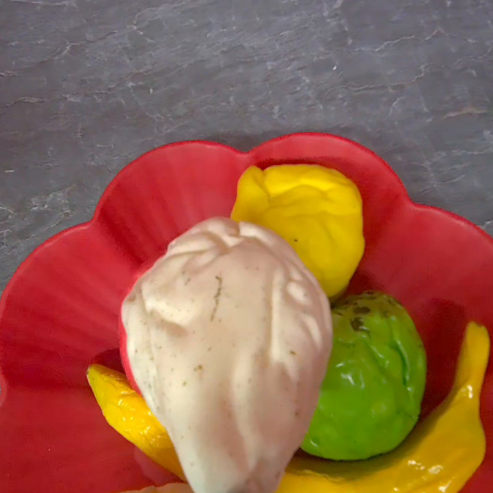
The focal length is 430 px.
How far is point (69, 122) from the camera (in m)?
0.309
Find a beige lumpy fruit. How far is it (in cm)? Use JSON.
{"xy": [222, 351], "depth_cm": 10.4}
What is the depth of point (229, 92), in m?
0.305
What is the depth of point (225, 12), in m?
0.330
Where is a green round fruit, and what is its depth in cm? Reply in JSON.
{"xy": [370, 384], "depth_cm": 16.8}
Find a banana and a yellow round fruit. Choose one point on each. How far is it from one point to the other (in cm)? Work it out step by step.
Banana: pixel (420, 470), depth ≈ 17.9 cm
Yellow round fruit: pixel (302, 218), depth ≈ 18.5 cm
Offset across the image ≈ 11.0 cm
Depth offset = 18.5 - 17.9 = 0.6 cm
Total distance = √(offset across the image² + depth offset²) = √(11.0² + 0.6²) = 11.0 cm
